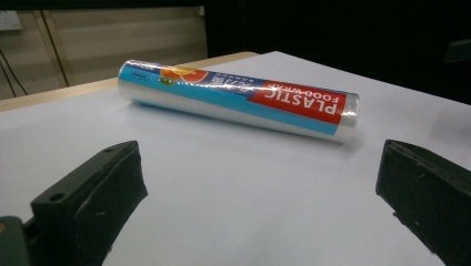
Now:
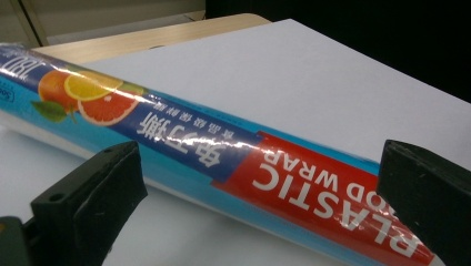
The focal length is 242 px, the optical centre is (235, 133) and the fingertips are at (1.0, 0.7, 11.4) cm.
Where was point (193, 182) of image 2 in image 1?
[238, 101]
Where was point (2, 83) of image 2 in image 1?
[142, 72]
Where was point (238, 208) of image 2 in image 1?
[259, 110]
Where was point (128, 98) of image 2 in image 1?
[203, 72]
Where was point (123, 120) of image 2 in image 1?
[203, 79]
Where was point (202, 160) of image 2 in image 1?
[241, 90]
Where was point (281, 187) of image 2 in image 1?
[277, 95]
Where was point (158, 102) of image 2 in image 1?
[216, 73]
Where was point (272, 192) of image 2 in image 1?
[273, 98]
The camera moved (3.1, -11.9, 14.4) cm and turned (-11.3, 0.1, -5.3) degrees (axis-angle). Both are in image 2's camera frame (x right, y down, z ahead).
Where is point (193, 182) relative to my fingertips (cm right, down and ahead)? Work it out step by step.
Same point in image 1: (238, 101)
Lens distortion: small
Corrected for the turn = (238, 101) rotated by (11.3, -0.1, 5.3) degrees = (243, 51)
Shift in y = 51 − 182 = -131 px
Pixels from centre = 51 − 133 = -82 px
Depth = (focal length × move down − pixels from centre × move ahead) ÷ shift = (242 × (-11.9) − (-82) × 14.4) ÷ (-131) = (-2879.8 − (-1180.8)) ÷ (-131) = -1699 ÷ (-131) = 13.0 cm
Right of the camera = (x − centre x) × depth ÷ focal length = (193 − 235) × 13.0 ÷ 242 = -2.3 cm
Down from the camera = (y − centre y) × depth ÷ focal length = (182 − 133) × 13.0 ÷ 242 = 2.6 cm
From the fingertips = (right, down, depth) − fingertips = (-2.3, 2.6, 13.0) − (1.0, 0.7, 11.4) = (-3.3, 1.9, 1.6) cm
Between the fingers? no
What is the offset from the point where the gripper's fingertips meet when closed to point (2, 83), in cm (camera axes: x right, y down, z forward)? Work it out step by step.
Same point in image 1: (142, 72)
Lens distortion: small
Corrected for the turn = (142, 72) rotated by (11.3, -0.1, 5.3) degrees = (143, 8)
Shift in x = 143 − 2 = 141 px
Pixels from centre = 143 − 235 = -92 px
Depth = (focal length × move right − pixels from centre × move ahead) ÷ shift = (242 × 3.1 − (-92) × 14.4) ÷ 141 = (750.2 − (-1324.8)) ÷ 141 = 2075 ÷ 141 = 14.7 cm
Right of the camera ≈ -14.3 cm
Down from the camera ≈ -3.0 cm
From the fingertips = (right, down, depth) − fingertips = (-14.3, -3.0, 14.7) − (1.0, 0.7, 11.4) = (-15.3, -3.7, 3.3) cm
Between the fingers? no
